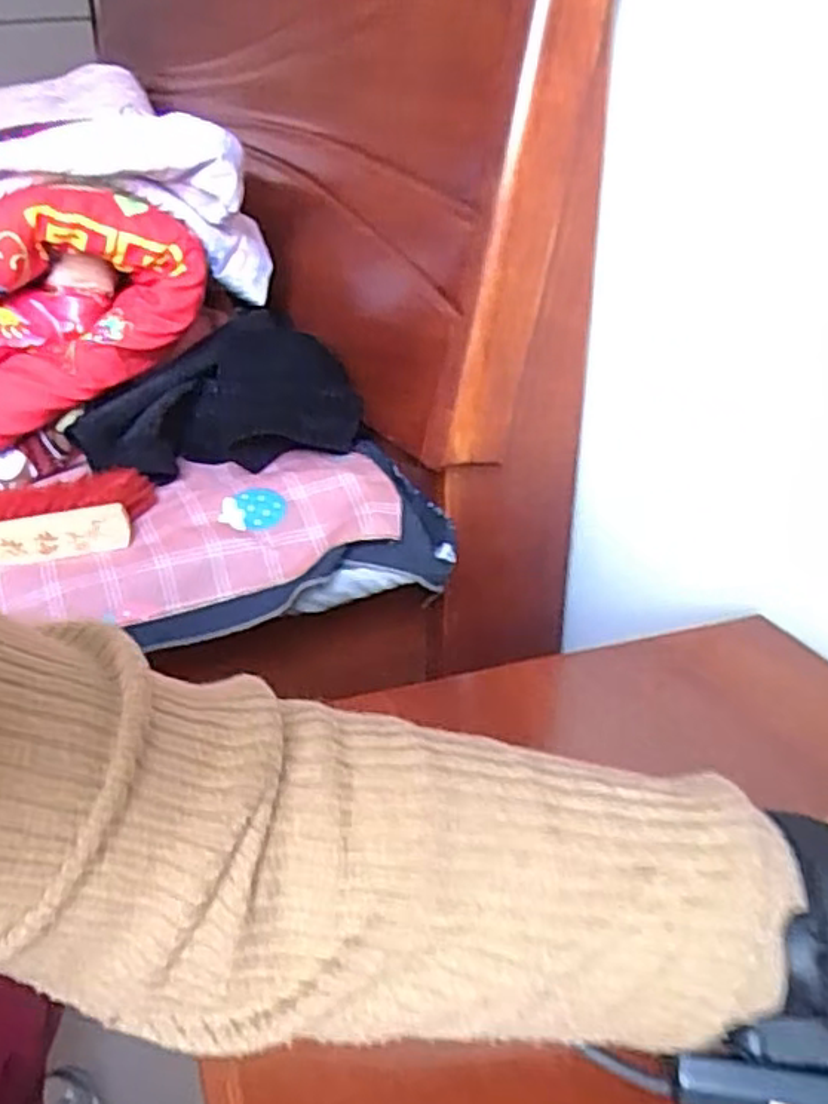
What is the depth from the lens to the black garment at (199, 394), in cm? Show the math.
Edge pixels: (66, 436), (348, 377)
Real span parallel to the image plane ≈ 25.2 cm
Span in the image = √((348 - 66)² + (436 - 377)²) = 288 px
Focal length ≈ 880 px
Depth = focal length × real span / span in the image = 880 × 25.2 / 288 = 77.0 cm
